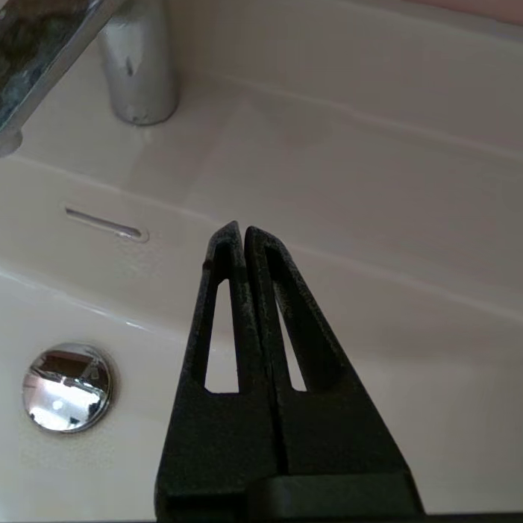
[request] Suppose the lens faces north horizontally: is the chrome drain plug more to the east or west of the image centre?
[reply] west
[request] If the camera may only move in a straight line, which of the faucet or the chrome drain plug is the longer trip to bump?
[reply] the chrome drain plug
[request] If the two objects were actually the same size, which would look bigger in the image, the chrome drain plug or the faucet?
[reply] the faucet
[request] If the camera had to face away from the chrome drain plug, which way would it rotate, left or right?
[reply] right
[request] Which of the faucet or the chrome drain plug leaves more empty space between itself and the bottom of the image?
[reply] the faucet
